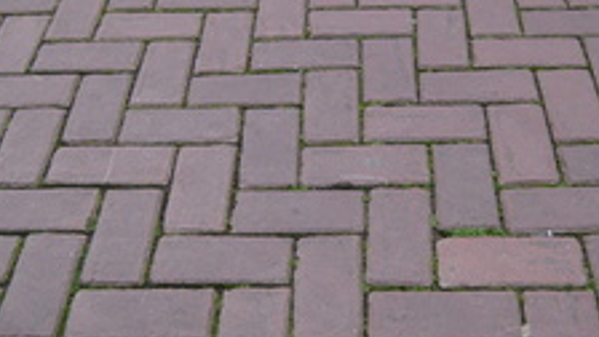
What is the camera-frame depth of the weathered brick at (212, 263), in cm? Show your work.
Edges: (153, 261), (290, 261)
True size parallel to the image plane ≈ 20.1 cm
Size in pixels = 290 − 153 = 137 px
Focal length ≈ 920 px
Distance = focal length × true size ÷ size in pixels = 920 × 20.1 ÷ 137 = 135.0 cm
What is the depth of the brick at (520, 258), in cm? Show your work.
Edges: (437, 261), (583, 261)
True size parallel to the image plane ≈ 21.1 cm
Size in pixels = 583 − 437 = 146 px
Distance = focal length × true size ÷ size in pixels = 920 × 21.1 ÷ 146 = 133.0 cm
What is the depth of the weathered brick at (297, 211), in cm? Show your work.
Edges: (233, 211), (363, 211)
True size parallel to the image plane ≈ 20.1 cm
Size in pixels = 363 − 233 = 130 px
Distance = focal length × true size ÷ size in pixels = 920 × 20.1 ÷ 130 = 142.2 cm
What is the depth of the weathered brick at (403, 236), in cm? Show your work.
Edges: (399, 189), (399, 286)
True size parallel to the image plane ≈ 14.5 cm
Size in pixels = 286 − 189 = 97 px
Distance = focal length × true size ÷ size in pixels = 920 × 14.5 ÷ 97 = 137.5 cm
